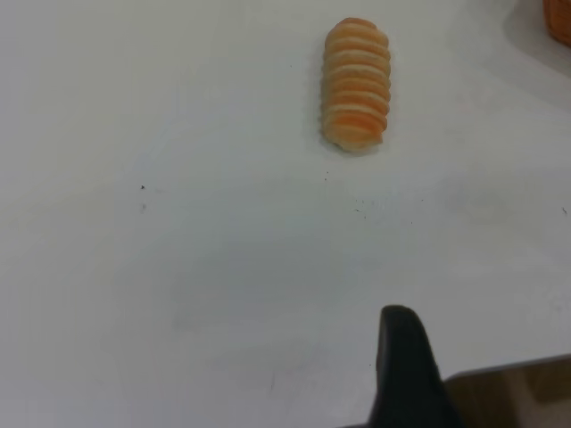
- After a quarter turn to the right, which edge would the basket at x=554, y=18 be closer to, the bottom or top?
[A] top
[B] bottom
- [B] bottom
- Scanning sideways across the image, starting from which edge, left or right, would the basket at x=554, y=18 turn up later?
[A] right
[B] left
- [B] left
